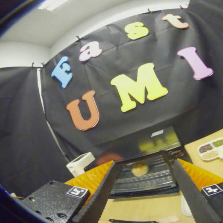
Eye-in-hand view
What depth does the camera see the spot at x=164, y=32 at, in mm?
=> 643 millimetres
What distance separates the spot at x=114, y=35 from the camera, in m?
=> 0.824 metres
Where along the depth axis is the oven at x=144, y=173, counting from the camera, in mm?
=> 397 millimetres
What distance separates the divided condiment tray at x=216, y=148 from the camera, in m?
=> 0.299 metres
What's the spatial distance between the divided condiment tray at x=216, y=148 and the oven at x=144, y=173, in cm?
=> 32.9 centimetres
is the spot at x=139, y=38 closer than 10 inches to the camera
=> No
